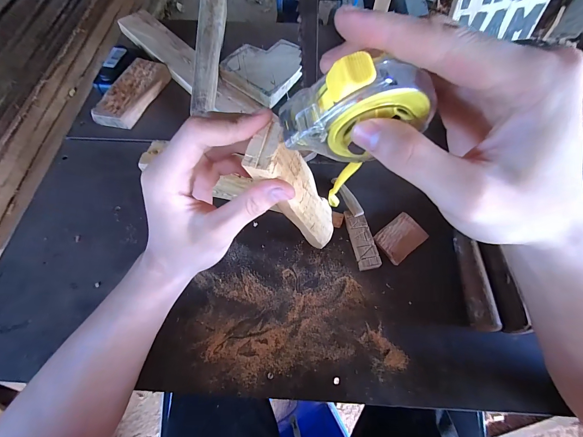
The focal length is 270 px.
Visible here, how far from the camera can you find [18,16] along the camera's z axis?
990 millimetres

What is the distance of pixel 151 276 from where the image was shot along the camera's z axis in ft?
0.672

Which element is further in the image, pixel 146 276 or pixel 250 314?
pixel 250 314

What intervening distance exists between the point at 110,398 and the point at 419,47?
0.337 metres

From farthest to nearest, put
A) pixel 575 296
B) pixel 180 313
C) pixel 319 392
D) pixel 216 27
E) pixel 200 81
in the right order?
pixel 216 27 → pixel 200 81 → pixel 180 313 → pixel 319 392 → pixel 575 296

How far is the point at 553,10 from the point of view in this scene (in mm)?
916

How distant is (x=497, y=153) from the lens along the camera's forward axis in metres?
0.120

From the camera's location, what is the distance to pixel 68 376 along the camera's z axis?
0.681 ft

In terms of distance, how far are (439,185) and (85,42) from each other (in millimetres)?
1643

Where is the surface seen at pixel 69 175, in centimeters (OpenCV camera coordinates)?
(-30.5, -5.9, 36.8)

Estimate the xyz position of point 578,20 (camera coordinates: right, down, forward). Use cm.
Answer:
(99.4, -68.4, 92.6)

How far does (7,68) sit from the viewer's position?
945mm

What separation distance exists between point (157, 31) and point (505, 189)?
1.941 ft

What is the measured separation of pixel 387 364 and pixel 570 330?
15.5 cm

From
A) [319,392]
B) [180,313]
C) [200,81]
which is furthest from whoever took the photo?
[200,81]

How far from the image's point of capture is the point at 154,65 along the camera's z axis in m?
0.445

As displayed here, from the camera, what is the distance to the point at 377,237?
33.7 centimetres

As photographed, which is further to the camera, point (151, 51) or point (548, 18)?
point (548, 18)

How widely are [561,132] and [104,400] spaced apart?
1.158ft

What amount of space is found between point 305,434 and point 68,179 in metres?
0.580

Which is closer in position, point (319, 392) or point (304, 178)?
point (304, 178)

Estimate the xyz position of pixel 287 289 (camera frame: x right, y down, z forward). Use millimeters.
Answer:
(-4, 84, 316)

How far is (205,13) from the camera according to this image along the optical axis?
1.503 ft
